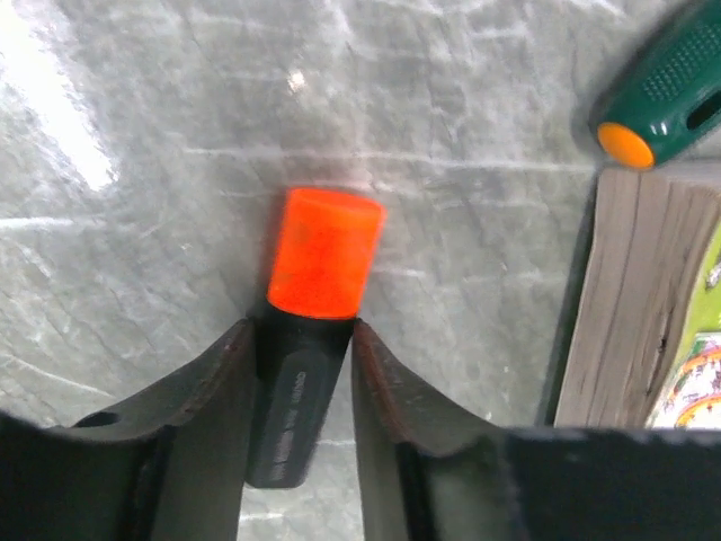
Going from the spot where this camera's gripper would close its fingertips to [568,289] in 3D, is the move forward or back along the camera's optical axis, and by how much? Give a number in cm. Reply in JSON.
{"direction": "forward", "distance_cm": 2.6}

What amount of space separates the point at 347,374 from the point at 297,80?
0.314 ft

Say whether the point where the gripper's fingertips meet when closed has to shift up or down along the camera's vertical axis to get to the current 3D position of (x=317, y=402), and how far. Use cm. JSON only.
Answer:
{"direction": "down", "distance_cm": 2.1}

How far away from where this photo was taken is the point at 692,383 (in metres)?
0.149

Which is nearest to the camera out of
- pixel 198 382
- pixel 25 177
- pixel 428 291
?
pixel 198 382

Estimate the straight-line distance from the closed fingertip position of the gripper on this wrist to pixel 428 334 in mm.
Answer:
45

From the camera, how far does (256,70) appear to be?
12.2 centimetres

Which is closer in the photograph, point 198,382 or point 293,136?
point 198,382

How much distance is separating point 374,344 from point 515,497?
0.088 metres

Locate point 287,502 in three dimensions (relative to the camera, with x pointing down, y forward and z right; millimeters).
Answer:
(90, 187, -28)

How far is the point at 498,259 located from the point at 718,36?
0.079 metres

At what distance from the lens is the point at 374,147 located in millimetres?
137

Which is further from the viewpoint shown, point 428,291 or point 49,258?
point 428,291

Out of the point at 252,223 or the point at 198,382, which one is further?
the point at 252,223

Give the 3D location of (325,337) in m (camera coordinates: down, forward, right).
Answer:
(0.019, 0.137, -0.010)

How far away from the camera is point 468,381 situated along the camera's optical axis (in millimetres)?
182

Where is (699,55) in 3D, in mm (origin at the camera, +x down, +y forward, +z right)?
(-54, 128, 85)

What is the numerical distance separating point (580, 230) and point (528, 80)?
53 mm

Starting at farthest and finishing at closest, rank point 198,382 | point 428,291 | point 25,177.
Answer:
point 428,291 → point 25,177 → point 198,382

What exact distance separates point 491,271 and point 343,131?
68 millimetres

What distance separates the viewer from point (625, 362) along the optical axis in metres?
0.150

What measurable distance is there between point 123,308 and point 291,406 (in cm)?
5.8

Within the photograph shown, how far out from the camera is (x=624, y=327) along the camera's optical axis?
0.149m

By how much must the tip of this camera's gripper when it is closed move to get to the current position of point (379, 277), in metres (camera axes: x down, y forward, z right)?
(-0.016, 0.007, 0.023)

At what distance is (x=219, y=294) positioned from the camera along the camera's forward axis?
0.144 metres

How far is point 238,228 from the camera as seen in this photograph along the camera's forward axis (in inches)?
5.40

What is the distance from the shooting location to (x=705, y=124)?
12.9 cm
